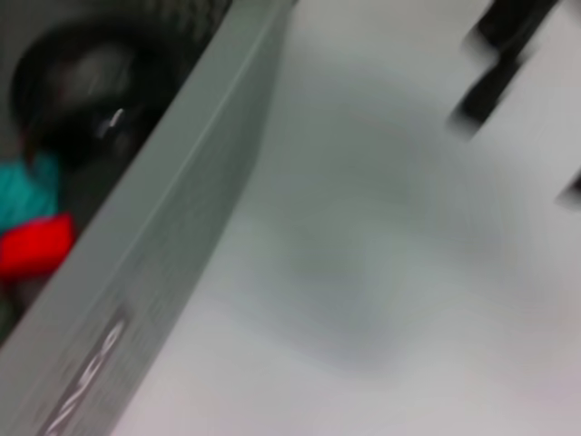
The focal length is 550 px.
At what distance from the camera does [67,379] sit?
0.140 meters

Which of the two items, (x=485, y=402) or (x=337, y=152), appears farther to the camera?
(x=337, y=152)

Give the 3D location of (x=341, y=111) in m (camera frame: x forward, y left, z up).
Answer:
(0.318, -0.033, 0.064)

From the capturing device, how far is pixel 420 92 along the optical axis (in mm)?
331

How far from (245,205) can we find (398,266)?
85 mm

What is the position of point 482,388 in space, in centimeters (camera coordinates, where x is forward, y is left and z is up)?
(27.0, -9.6, -8.1)

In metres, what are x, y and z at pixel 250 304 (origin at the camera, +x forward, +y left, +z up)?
(0.269, 0.017, -0.040)

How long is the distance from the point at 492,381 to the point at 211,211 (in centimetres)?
16.4

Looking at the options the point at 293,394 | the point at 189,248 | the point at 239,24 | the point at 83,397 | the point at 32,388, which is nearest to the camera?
the point at 32,388

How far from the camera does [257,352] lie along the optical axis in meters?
0.261

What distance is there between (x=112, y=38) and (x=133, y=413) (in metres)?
0.166

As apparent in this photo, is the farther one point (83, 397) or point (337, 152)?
point (337, 152)

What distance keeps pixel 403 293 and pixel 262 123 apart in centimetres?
11.2

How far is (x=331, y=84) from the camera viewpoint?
324 mm

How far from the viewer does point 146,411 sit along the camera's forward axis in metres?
0.244

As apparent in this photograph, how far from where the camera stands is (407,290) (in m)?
0.283

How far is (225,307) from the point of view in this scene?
0.266 meters

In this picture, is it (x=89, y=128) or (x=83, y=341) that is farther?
(x=89, y=128)

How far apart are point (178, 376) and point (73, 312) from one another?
0.154m

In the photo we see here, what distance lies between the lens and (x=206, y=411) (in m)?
0.248

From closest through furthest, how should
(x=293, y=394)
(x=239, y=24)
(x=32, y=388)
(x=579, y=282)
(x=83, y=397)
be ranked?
(x=32, y=388) → (x=239, y=24) → (x=83, y=397) → (x=293, y=394) → (x=579, y=282)

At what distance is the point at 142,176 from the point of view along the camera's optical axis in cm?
11.8

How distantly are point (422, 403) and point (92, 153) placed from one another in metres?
0.201
